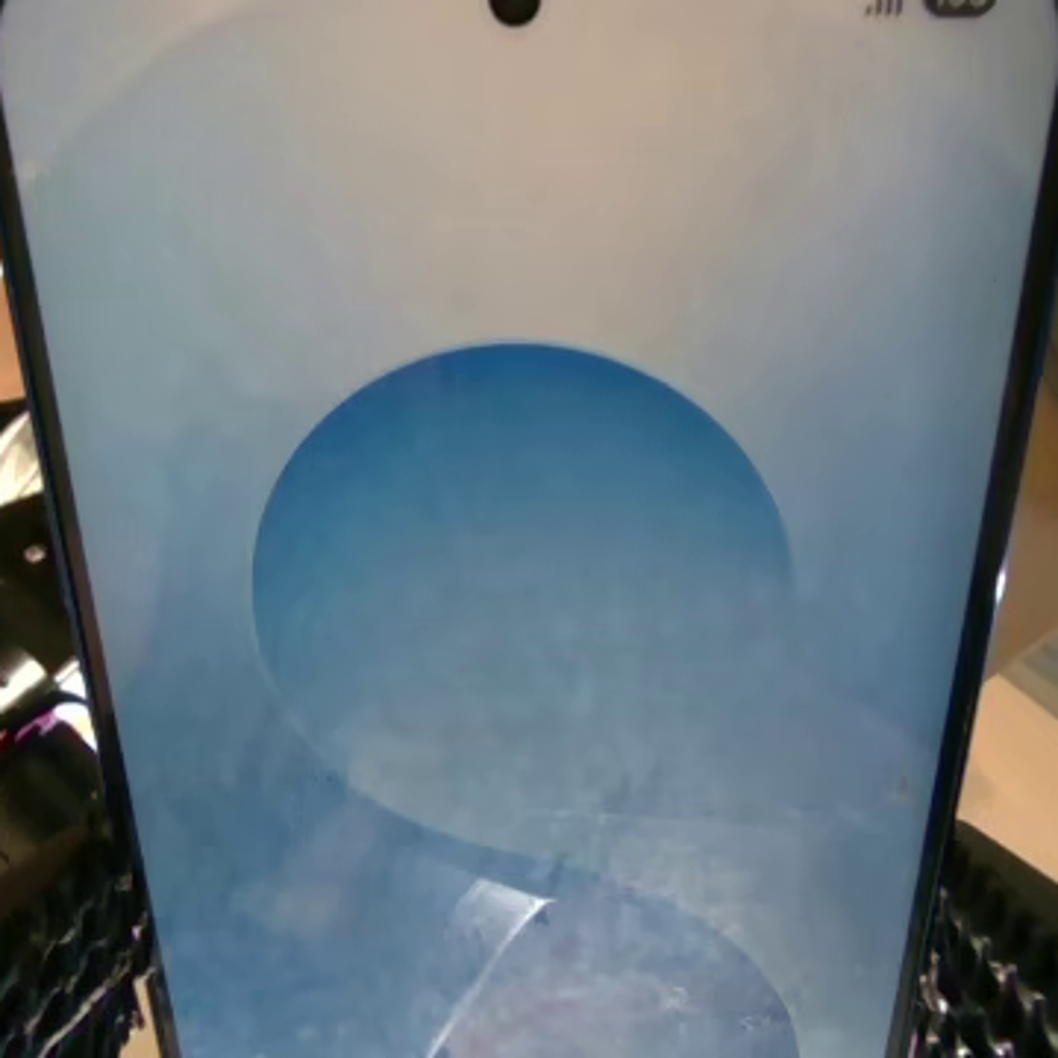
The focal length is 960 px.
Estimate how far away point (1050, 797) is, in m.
2.22
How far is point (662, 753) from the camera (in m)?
0.09
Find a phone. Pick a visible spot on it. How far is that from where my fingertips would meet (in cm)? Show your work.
Where the fingertips would meet: pixel (524, 867), depth: about 9.5 cm
Phone: pixel (530, 292), depth: about 7.4 cm
Ahead = object depth - fingertip depth = 7.4 - 9.5 = -2.1 cm
Right of the fingertips: about 0.1 cm
Down from the fingertips: about -5.2 cm
Distance = sqrt(ahead^2 + right^2 + down^2) = sqrt((-2.1)^2 + 0.1^2 + (-5.2)^2) = 5.6 cm
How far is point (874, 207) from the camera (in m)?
0.07
